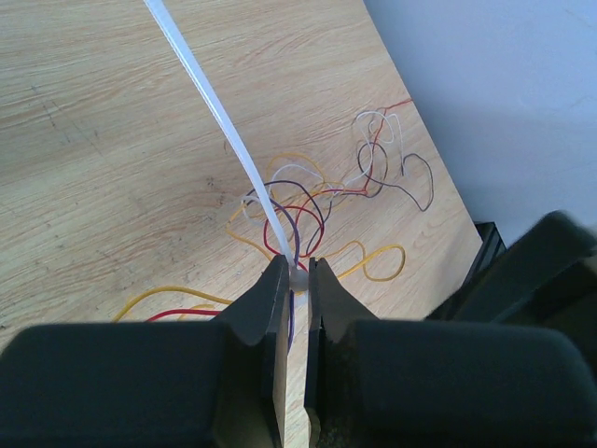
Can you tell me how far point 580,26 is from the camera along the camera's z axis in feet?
1.71

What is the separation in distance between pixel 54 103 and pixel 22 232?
103 mm

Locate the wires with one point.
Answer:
[308, 202]

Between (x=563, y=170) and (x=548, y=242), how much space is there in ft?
1.98

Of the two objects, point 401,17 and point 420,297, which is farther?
point 401,17

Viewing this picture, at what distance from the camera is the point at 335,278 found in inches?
4.50

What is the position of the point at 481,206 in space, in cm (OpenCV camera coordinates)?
(38.0, -3.8, 75.5)

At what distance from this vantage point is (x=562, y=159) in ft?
2.04

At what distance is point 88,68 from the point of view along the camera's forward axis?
0.30 metres

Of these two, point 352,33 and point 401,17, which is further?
point 401,17

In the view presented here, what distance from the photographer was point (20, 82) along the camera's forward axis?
0.26 m

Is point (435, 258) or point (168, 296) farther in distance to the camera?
point (435, 258)

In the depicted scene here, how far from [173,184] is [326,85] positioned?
0.907ft

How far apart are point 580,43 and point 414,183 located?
308mm

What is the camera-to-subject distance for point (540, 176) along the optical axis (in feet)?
2.15

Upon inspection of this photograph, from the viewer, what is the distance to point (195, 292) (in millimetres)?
313

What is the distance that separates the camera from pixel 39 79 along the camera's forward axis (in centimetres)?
27.2

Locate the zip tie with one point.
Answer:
[219, 117]

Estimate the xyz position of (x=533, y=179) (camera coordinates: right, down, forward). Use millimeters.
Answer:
(432, -83, 667)
